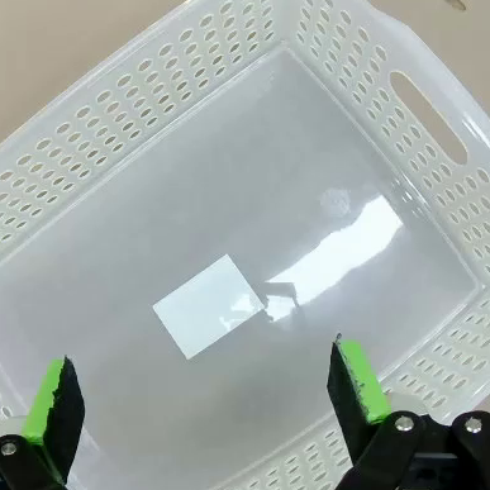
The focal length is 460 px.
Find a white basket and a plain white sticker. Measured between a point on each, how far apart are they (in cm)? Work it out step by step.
White basket: pixel (246, 133), depth ≈ 25.2 cm
Plain white sticker: pixel (218, 300), depth ≈ 24.2 cm
Gap across the image ≈ 9.3 cm
Depth gap = 25.2 - 24.2 = 1.0 cm
Straight-line distance = √(gap across the image² + depth gap²) = √(9.3² + 1.0²) = 9.4 cm
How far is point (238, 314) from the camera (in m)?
0.24
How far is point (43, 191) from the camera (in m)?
0.24
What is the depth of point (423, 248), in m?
0.23
